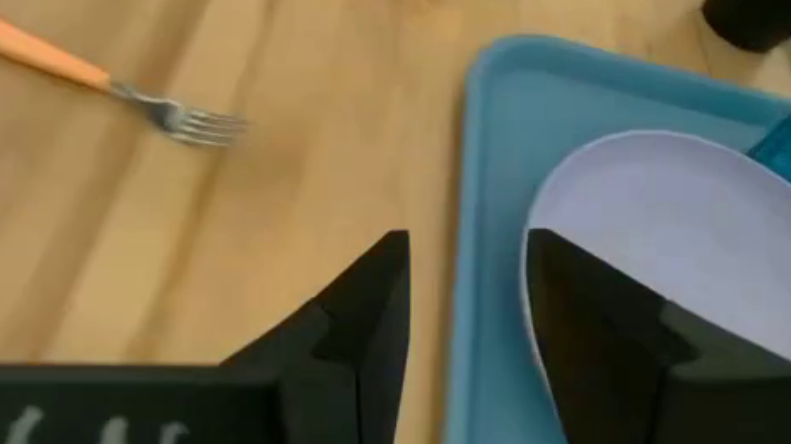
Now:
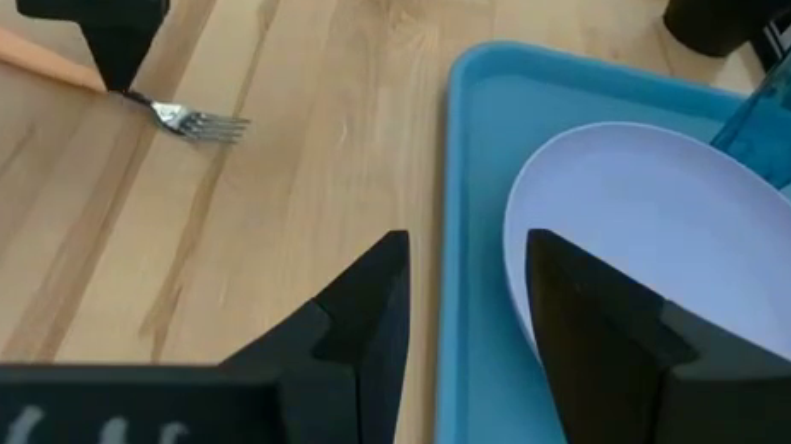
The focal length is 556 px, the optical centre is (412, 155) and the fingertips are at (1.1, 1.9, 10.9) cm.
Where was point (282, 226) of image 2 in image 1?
[284, 235]
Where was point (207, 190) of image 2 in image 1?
[203, 196]
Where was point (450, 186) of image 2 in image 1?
[466, 197]
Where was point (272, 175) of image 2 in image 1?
[273, 180]
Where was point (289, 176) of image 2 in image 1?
[293, 181]
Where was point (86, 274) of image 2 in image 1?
[70, 288]
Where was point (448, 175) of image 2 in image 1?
[465, 183]
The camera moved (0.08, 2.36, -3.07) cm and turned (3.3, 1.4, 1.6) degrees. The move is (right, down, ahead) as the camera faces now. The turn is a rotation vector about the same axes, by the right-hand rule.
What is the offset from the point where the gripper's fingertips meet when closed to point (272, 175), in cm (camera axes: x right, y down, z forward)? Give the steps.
Match in image 1: (273, 180)
Lens distortion: small
With the camera's turn undone = (273, 180) rotated by (-3.3, -1.4, -1.6) degrees = (259, 217)
Parallax in y = 217 - 175 = 42 px
Pixels from centre = 217 - 155 = 62 px
Depth = (focal length * move down - pixels from centre * move ahead) / parallax = (556 * 2.36 - 62 * (-3.07)) / 42 = (1312.16 - (-190.34)) / 42 = 1502.5 / 42 = 35.8 cm
Right of the camera = (x - centre x) * depth / focal length = (272 - 412) * 35.8 / 556 = -9.0 cm
Down from the camera = (y - centre y) * depth / focal length = (175 - 155) * 35.8 / 556 = 1.3 cm
Offset = (right, down, depth) - fingertips = (-9.0, 1.3, 35.8) - (1.1, 1.9, 10.9) = (-10.1, -0.6, 24.9) cm
If I closed now, would that point be between the fingertips? no
